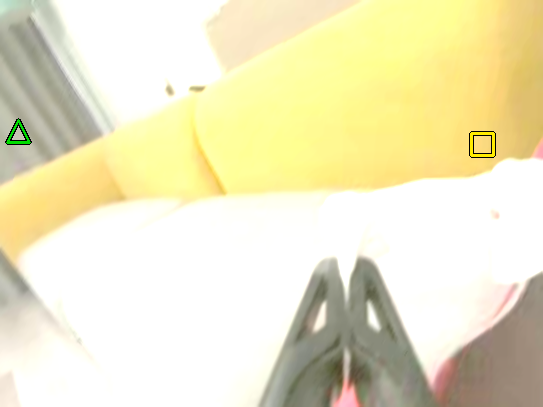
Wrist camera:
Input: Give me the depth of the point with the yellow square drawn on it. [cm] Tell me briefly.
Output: Maybe 72.7 cm.
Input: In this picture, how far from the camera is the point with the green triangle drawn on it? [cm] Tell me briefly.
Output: Looks like 327.0 cm.
